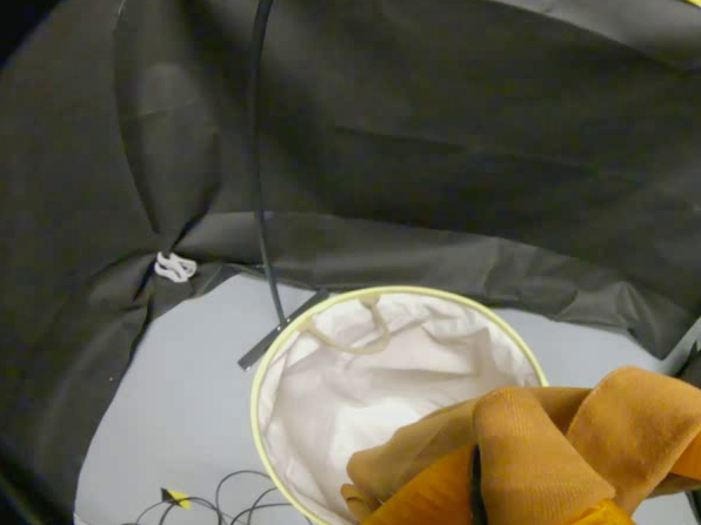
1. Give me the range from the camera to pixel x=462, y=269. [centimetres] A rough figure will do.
84 cm
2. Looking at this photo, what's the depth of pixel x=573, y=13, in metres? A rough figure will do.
0.37 m
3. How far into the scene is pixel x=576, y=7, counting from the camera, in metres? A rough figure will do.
0.36 m
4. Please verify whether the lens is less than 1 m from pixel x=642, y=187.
Yes
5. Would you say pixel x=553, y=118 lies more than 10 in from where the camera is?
Yes
